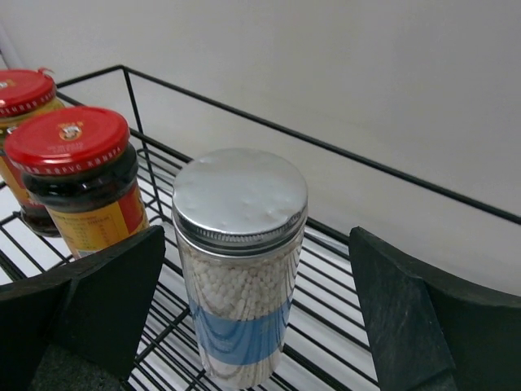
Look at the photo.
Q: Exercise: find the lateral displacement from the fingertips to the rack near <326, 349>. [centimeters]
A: 7.2cm right
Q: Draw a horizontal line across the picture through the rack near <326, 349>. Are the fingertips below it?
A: no
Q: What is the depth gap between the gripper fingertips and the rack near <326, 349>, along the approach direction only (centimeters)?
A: 1.4cm
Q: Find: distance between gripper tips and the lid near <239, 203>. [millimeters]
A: 27mm
